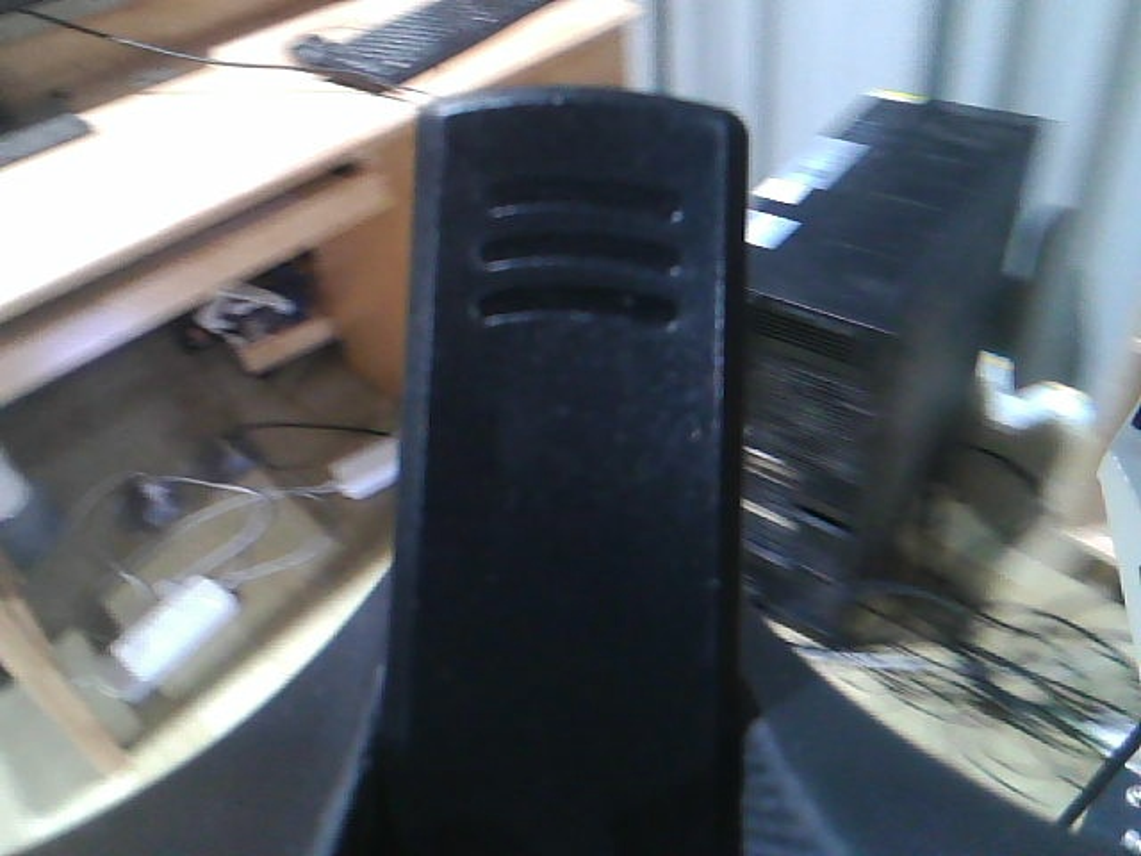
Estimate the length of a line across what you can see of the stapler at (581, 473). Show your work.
Actual span ≈ 3.3 cm
Edge pixels: (401, 471), (736, 475)
Span in pixels = √((736 - 401)² + (475 - 471)²) = 335 px
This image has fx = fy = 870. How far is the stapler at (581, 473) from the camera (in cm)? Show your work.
Depth = focal length × actual span / span in pixels = 870 × 3.3 / 335 = 8.6 cm
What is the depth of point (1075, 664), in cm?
122.5
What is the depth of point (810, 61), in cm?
156.6
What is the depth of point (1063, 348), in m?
1.40
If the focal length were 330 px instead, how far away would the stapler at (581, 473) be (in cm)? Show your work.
Depth = focal length × actual span / span in pixels = 330 × 3.3 / 335 = 3.3 cm
